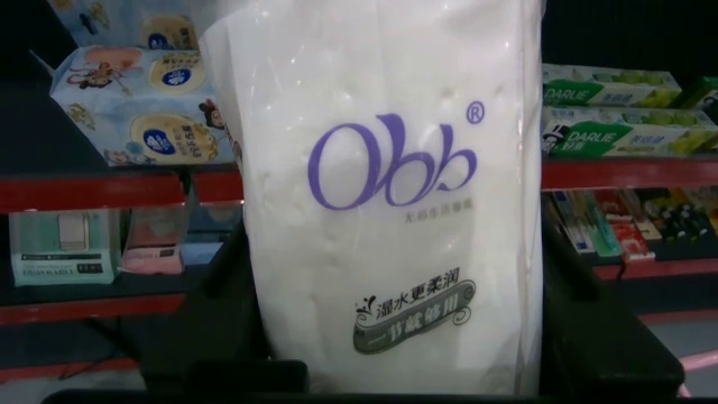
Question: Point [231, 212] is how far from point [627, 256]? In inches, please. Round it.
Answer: 38 in

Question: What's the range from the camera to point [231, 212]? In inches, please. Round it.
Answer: 32 in

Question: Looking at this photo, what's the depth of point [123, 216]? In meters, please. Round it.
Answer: 0.78 m

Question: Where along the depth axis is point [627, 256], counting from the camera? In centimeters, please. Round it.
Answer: 90 cm

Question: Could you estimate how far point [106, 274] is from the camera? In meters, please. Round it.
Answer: 0.75 m

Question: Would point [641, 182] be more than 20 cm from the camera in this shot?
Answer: Yes

